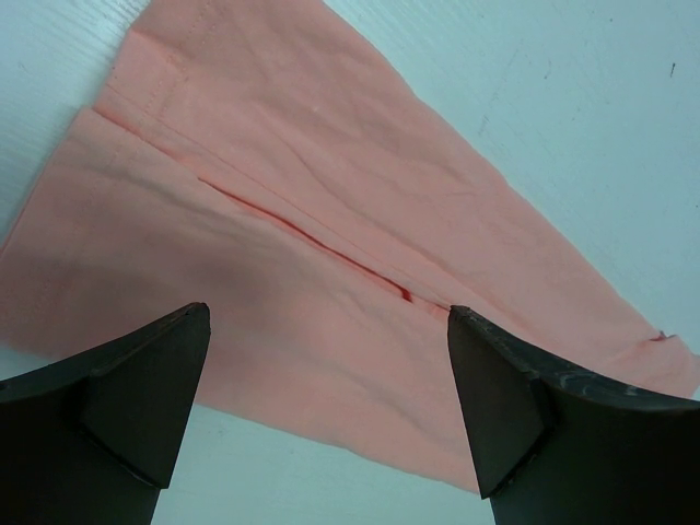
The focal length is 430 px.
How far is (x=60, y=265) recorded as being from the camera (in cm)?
19.5

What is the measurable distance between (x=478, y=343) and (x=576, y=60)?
0.27 metres

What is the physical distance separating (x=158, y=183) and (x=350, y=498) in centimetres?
26.3

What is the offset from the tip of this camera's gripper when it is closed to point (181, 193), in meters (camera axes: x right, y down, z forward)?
(-0.073, -0.052, 0.058)

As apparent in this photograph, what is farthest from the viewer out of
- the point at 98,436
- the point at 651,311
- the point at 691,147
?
the point at 651,311

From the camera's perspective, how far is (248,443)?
0.27 m

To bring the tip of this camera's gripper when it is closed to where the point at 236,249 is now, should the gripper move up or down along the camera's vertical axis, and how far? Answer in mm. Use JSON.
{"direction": "up", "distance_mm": 26}

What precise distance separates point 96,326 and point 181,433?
112 millimetres

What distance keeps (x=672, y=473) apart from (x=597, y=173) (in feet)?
1.11

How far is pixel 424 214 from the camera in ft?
0.90

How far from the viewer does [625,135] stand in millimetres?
335

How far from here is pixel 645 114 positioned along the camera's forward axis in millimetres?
339

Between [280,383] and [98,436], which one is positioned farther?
[280,383]

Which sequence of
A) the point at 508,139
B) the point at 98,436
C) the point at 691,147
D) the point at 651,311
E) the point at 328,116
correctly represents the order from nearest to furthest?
the point at 98,436, the point at 328,116, the point at 508,139, the point at 691,147, the point at 651,311

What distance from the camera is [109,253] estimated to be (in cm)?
20.2

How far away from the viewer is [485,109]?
270 mm

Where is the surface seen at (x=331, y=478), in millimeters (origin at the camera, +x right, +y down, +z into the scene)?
(-7, 153, 308)

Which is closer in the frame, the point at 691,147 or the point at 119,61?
the point at 119,61

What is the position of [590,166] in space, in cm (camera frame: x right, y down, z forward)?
(19.1, -7.7, 32.8)

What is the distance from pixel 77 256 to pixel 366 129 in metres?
0.16

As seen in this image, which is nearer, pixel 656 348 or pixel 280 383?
pixel 280 383

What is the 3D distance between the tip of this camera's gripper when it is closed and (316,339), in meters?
0.12

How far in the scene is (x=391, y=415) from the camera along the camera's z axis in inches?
12.42

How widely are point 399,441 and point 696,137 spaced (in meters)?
0.37

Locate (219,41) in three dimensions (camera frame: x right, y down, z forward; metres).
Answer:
(-0.056, -0.103, 0.195)

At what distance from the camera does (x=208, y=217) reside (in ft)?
0.71

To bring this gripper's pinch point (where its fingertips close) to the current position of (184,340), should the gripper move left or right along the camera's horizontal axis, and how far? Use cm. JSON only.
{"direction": "left", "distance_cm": 4.2}
